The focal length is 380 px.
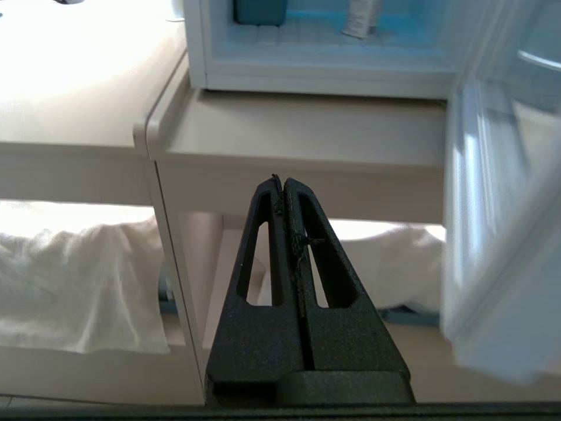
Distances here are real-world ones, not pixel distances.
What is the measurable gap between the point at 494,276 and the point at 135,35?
717 mm

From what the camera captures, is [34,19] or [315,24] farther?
[34,19]

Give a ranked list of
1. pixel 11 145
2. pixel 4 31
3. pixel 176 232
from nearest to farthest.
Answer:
pixel 11 145 < pixel 176 232 < pixel 4 31

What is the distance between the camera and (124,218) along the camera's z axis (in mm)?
717

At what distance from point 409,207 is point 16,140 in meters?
0.483

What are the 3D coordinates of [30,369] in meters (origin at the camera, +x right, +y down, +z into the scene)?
(-0.612, 0.389, 0.879)

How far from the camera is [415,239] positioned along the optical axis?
27.85 inches

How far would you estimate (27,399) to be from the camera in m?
1.017

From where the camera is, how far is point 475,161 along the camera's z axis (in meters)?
0.329

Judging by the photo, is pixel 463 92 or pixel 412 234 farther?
pixel 412 234

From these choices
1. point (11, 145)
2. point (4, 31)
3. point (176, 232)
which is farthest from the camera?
point (4, 31)

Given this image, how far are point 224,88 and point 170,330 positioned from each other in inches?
20.76

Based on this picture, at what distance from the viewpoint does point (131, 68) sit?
22.90 inches

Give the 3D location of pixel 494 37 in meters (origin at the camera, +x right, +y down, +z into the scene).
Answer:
(0.229, -0.187, 0.426)

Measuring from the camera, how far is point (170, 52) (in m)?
0.637

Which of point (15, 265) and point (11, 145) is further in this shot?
point (15, 265)

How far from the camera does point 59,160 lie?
44.1 cm

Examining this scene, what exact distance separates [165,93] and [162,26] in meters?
0.357

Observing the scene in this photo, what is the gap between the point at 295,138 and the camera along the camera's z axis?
0.458 metres

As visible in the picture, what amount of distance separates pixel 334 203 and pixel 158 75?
1.088 feet

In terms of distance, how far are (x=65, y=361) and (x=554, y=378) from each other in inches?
41.28

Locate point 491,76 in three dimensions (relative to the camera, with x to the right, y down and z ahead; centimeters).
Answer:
(23.8, -15.2, 44.8)

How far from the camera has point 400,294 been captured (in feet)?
2.514
